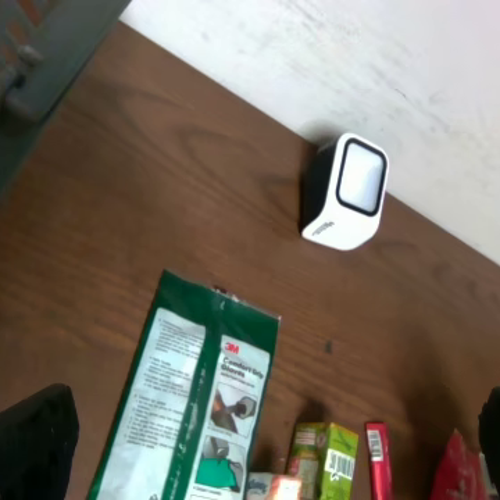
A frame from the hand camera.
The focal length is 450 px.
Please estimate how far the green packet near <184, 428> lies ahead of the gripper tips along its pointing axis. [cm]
The green packet near <184, 428> is 21.1 cm ahead.
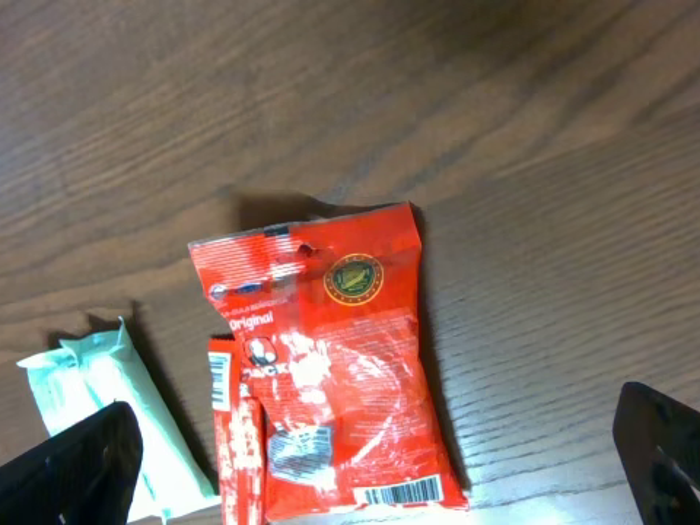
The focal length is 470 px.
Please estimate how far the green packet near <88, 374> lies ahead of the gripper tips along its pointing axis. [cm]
The green packet near <88, 374> is 14.8 cm ahead.
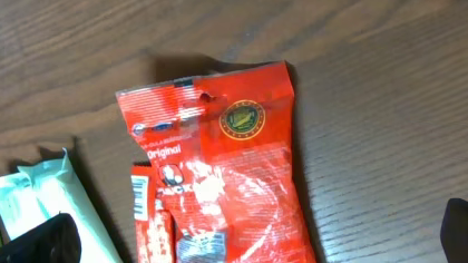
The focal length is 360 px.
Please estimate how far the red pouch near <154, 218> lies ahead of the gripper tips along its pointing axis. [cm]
The red pouch near <154, 218> is 13.8 cm ahead.
